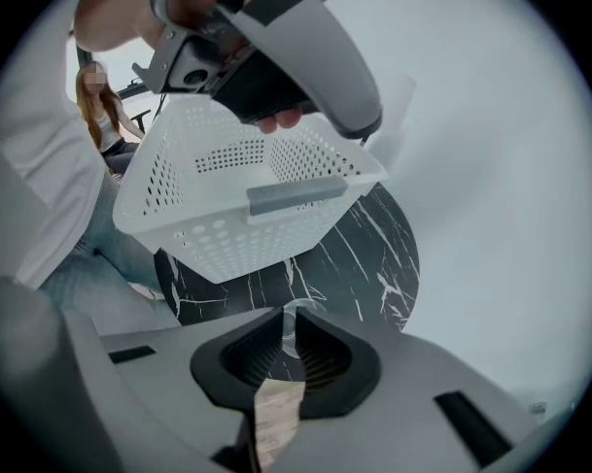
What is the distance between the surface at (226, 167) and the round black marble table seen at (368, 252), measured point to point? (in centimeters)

My estimate is 45.5 centimeters.

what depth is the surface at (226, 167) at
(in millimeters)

It's 369 millimeters away.

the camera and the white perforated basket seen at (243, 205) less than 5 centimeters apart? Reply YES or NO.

NO.

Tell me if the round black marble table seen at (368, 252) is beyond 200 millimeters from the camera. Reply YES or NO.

YES.

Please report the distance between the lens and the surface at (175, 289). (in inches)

Roughly 8.4 inches from the viewpoint.

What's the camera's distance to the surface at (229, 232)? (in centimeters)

11.9 centimeters from the camera.

